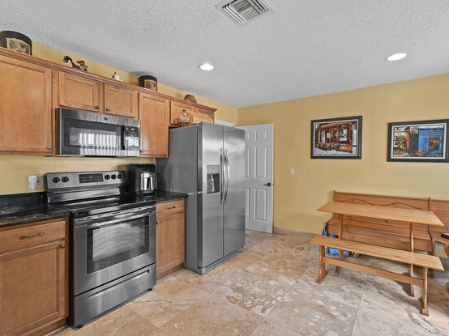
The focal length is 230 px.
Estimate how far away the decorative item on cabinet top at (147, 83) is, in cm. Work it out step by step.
Endpoints: (138, 79), (157, 84)
True span ≈ 26.3 cm
Apparent span = sqrt((157 - 138)^2 + (84 - 79)^2) = 20 px
Depth = focal length * true span / apparent span = 230 * 26.3 / 20 = 302.4 cm
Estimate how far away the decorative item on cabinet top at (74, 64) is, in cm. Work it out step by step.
Endpoints: (62, 59), (87, 67)
True span ≈ 26.3 cm
Apparent span = sqrt((87 - 62)^2 + (67 - 59)^2) = 26 px
Depth = focal length * true span / apparent span = 230 * 26.3 / 26 = 232.7 cm
